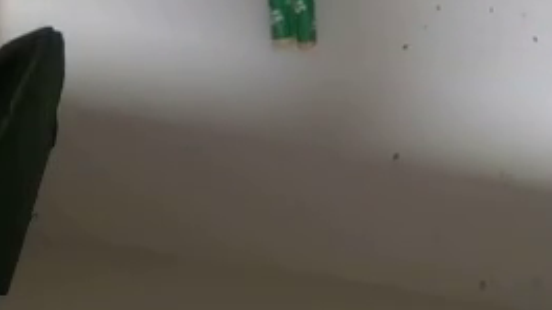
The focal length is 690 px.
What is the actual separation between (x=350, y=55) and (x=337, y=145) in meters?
0.033

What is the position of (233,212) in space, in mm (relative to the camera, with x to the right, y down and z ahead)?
(-15, 20, 248)

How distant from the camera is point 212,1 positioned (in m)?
0.210

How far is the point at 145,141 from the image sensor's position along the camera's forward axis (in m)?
0.235

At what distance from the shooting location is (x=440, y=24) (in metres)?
0.212

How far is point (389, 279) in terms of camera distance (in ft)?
0.851

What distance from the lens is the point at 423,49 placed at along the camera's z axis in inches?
8.50

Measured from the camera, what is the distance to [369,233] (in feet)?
0.826

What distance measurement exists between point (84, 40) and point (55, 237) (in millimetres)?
75

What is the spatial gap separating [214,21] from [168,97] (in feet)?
0.102

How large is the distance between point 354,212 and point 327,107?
42 mm

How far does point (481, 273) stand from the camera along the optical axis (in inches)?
10.18

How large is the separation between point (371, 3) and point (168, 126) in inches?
3.13

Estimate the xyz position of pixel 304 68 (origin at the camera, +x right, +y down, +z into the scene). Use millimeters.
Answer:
(9, -28, 220)

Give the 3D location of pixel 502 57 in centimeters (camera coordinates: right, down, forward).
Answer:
(7.3, -3.1, 21.7)

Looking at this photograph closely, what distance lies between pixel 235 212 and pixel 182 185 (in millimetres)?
21

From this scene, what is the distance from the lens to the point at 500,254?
0.255 metres

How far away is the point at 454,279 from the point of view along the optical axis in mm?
260
